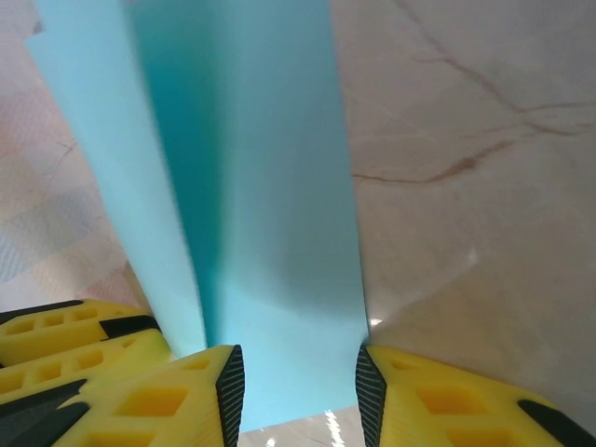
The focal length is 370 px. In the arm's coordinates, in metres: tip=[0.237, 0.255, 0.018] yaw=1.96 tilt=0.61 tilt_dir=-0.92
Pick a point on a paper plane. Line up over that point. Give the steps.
Paper plane: pixel (271, 206)
Where the gripper would land: (318, 337)
Offset right in the image ≈ -0.013 m
Offset up in the image ≈ 0.038 m
Image right, in the arm's axes = (cos(yaw), sin(yaw)) = (cos(1.96), sin(1.96)) = (-0.379, 0.925)
Image up, in the arm's axes = (-sin(yaw), cos(yaw)) = (-0.925, -0.379)
Move = offset right · image right + offset up · image up = -0.013 · (-0.379, 0.925) + 0.038 · (-0.925, -0.379) = (-0.030, -0.026) m
Target = tip + move = (0.237, 0.255) + (-0.030, -0.026) = (0.207, 0.229) m
Length of the move = √((-0.030)² + (-0.026)²) = 0.040 m
Lined up already (within 0.02 m)? 0.040 ≥ 0.02, so no
